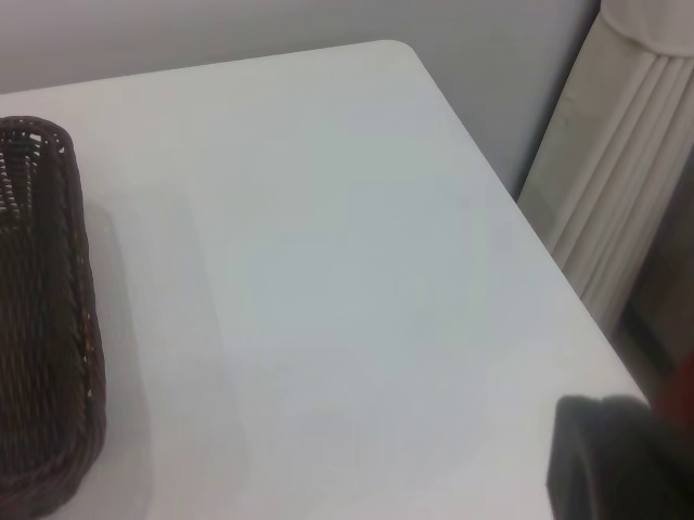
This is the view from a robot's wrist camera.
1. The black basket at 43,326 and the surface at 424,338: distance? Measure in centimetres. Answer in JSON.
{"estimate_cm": 26.5}
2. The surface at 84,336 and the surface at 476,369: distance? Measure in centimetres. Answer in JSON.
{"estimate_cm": 25.3}
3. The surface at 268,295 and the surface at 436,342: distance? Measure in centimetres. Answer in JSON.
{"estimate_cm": 12.6}
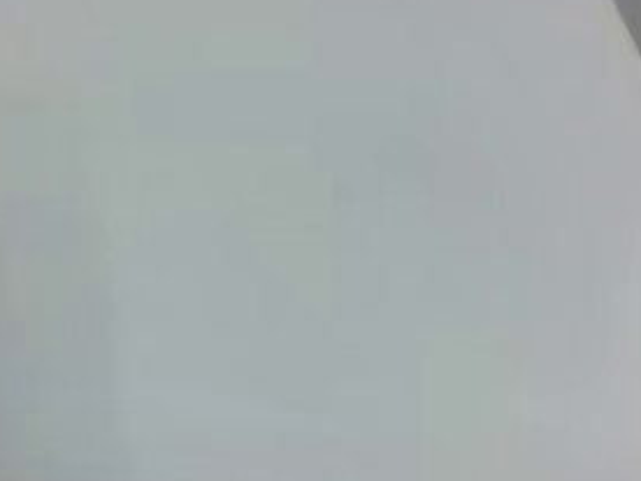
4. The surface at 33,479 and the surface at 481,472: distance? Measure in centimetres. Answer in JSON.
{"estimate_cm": 15.8}
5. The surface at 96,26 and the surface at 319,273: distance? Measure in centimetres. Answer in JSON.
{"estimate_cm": 16.7}
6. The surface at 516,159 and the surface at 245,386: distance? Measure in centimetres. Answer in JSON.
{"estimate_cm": 16.7}
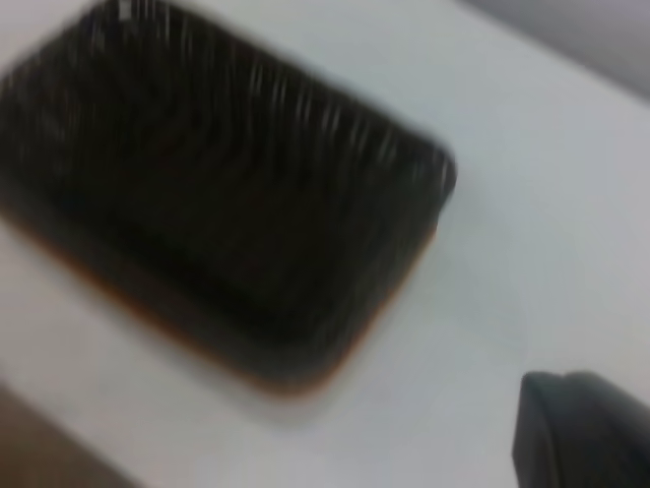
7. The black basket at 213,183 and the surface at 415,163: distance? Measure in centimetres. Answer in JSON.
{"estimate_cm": 16.3}
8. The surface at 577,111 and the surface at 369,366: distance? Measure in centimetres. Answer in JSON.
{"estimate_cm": 30.5}
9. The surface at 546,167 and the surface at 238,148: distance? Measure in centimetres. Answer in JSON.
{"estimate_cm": 26.4}
